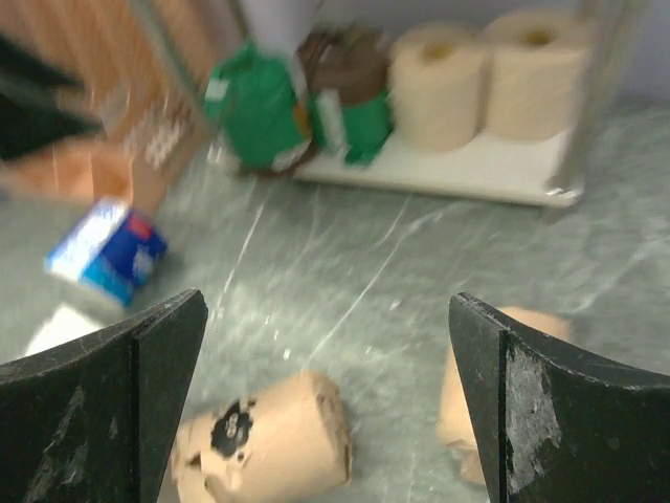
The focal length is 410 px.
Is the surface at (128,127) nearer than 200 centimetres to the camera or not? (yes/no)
Yes
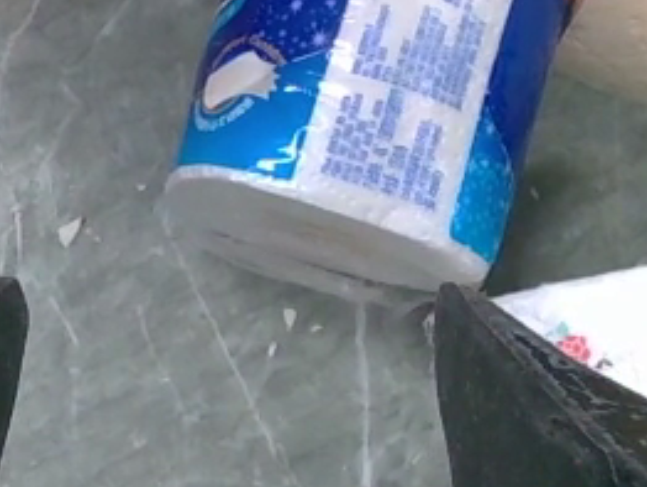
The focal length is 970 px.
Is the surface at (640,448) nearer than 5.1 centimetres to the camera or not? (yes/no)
No
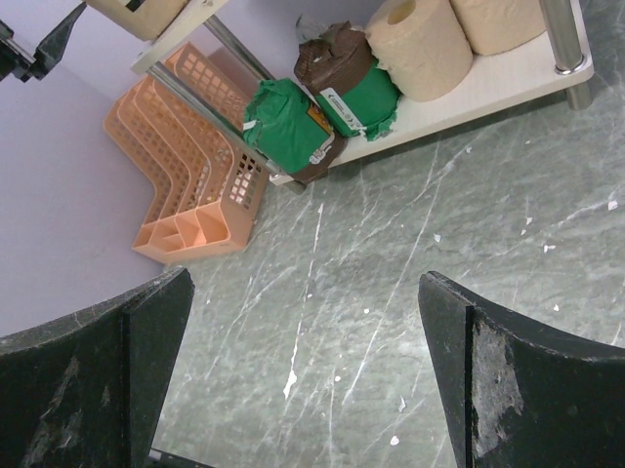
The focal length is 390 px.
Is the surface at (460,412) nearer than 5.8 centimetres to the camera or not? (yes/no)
No
